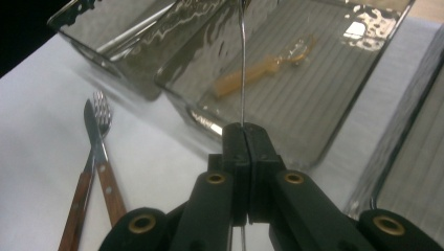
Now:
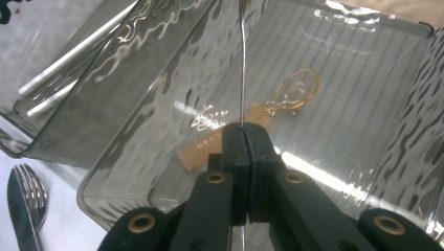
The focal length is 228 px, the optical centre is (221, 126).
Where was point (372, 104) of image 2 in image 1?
[353, 60]
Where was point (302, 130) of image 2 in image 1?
[300, 76]
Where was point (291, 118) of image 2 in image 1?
[293, 68]
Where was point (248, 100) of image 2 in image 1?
[263, 58]
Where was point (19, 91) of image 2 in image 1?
[97, 50]
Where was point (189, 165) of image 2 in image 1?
[218, 93]
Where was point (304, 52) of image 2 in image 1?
[306, 28]
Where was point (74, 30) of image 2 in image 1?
[138, 14]
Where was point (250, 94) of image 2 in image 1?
[265, 54]
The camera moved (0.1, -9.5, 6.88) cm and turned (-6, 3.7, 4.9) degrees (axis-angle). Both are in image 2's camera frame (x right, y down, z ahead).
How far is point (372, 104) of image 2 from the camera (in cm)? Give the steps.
Match in image 1: (353, 60)
Lens distortion: small
Corrected for the turn = (353, 60) rotated by (6, -3.7, -4.9) degrees = (332, 25)
Shift in y = 25 − 104 = -79 px
Pixels from centre = 25 − 126 = -101 px
Depth = (focal length × move down − pixels from centre × move ahead) ÷ shift = (228 × (-9.5) − (-101) × 6.88) ÷ (-79) = (-2166 − (-694.88)) ÷ (-79) = -1471.12 ÷ (-79) = 18.6 cm
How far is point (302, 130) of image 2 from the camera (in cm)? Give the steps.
Match in image 1: (300, 76)
Lens distortion: small
Corrected for the turn = (300, 76) rotated by (6, -3.7, -4.9) degrees = (280, 45)
Shift in y = 45 − 130 = -85 px
Pixels from centre = 45 − 126 = -81 px
Depth = (focal length × move down − pixels from centre × move ahead) ÷ shift = (228 × (-9.5) − (-81) × 6.88) ÷ (-85) = (-2166 − (-557.28)) ÷ (-85) = -1608.72 ÷ (-85) = 18.9 cm
